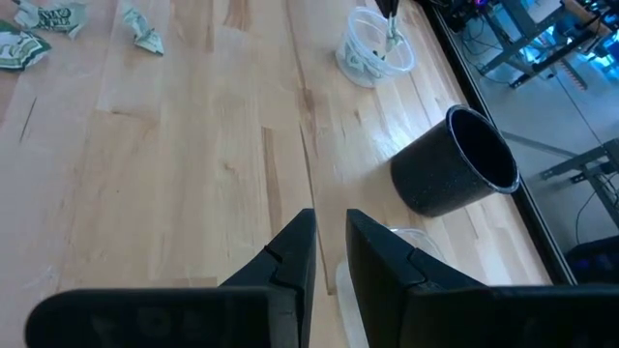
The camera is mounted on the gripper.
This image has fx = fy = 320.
Whether the green wrapper at (x=24, y=47) is to the gripper's right. (Y/N)
Answer:
N
Would moving the gripper 0.3 m in its pointing direction leave it still before the green wrapper at (x=24, y=47)? (Y/N)
Answer:
N
Robot, how far up or down in your own frame do you need to shift to line up with the green wrapper at (x=24, y=47) in m?
Answer:
up 0.061 m
